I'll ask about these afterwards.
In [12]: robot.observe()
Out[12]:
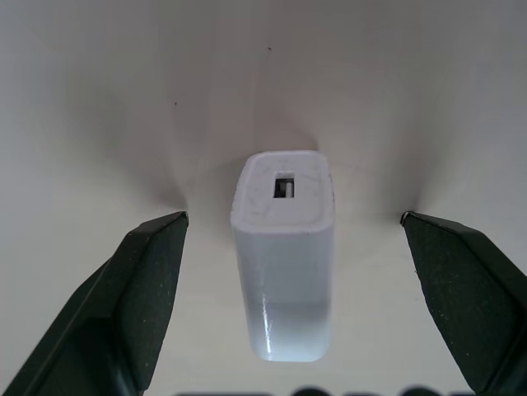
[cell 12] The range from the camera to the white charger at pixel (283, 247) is 7.4 cm.
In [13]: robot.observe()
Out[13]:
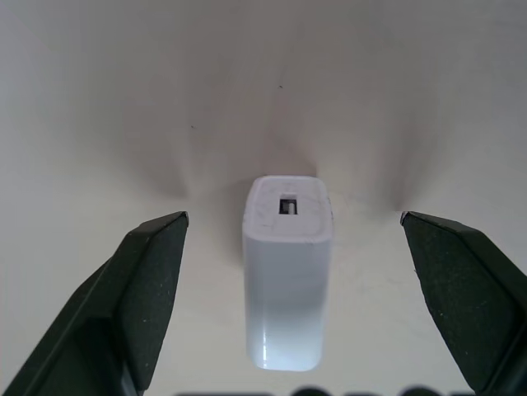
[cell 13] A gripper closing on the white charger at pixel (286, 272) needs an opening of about 2.2 cm.
